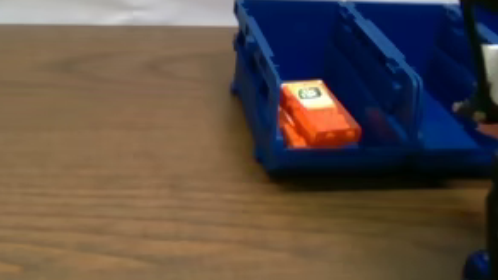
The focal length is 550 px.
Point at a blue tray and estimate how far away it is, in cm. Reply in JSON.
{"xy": [382, 50], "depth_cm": 40.2}
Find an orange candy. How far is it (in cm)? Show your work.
Position in the image: (318, 125)
Opposite edges: (280, 114), (350, 114)
Size in the image = 350 - 280 = 70 px
Physical size ≈ 4.9 cm
Depth = focal length · physical size / size in the image = 550 · 4.9 / 70 = 38.5 cm
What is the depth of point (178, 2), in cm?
61.3
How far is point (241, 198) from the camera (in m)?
0.38
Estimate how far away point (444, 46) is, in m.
0.49
